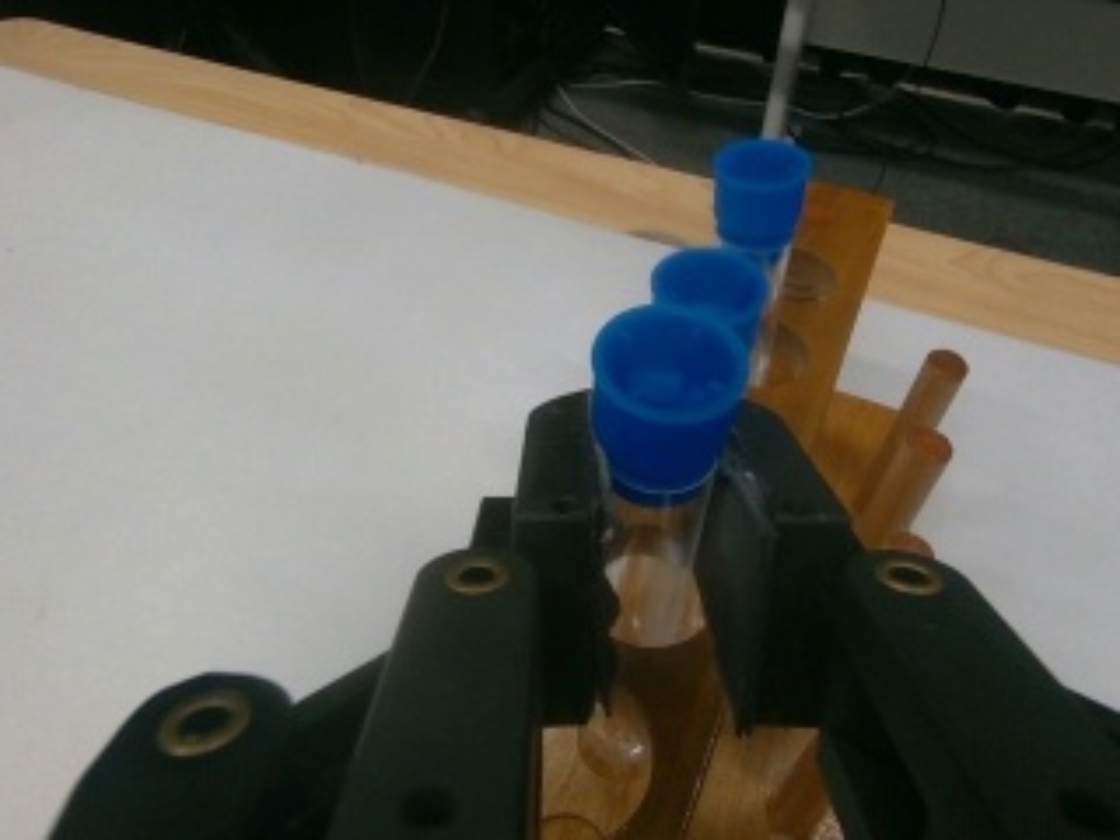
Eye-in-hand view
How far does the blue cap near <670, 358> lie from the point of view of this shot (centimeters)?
8.0 centimeters.
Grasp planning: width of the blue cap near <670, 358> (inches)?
About 0.6 inches, judging by the image.
